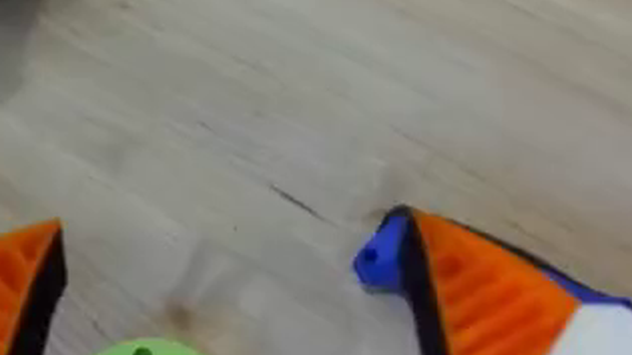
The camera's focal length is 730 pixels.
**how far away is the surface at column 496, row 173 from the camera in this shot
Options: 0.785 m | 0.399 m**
0.399 m

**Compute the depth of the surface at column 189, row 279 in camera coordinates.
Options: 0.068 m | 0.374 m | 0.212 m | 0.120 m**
0.374 m

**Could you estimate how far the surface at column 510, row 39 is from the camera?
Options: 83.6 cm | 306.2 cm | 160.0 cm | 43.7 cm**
43.7 cm

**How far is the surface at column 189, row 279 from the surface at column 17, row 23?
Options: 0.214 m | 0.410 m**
0.214 m

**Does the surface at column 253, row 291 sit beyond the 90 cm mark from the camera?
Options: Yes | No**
No

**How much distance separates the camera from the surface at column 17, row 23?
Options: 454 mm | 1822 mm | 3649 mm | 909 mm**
454 mm

